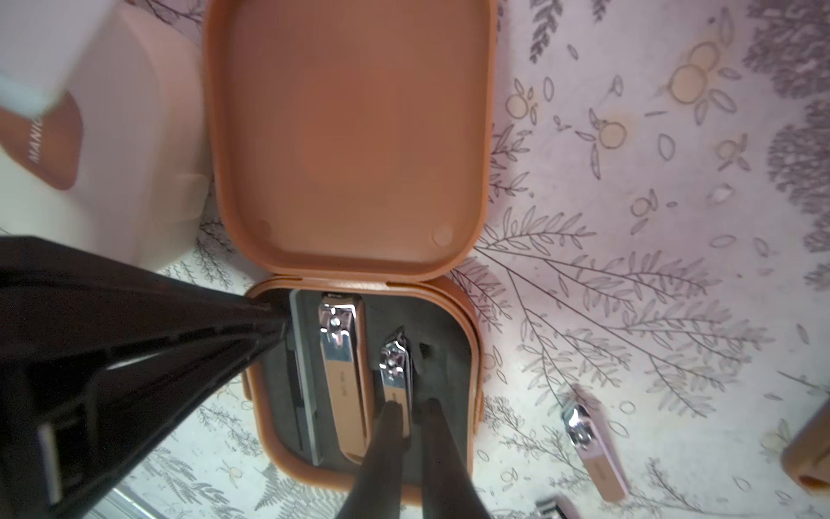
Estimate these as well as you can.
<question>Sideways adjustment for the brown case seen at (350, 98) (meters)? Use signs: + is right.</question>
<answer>-0.023</answer>
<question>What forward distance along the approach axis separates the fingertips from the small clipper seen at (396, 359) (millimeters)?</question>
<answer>31</answer>
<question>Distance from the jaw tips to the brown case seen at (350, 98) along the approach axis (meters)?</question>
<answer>0.059</answer>
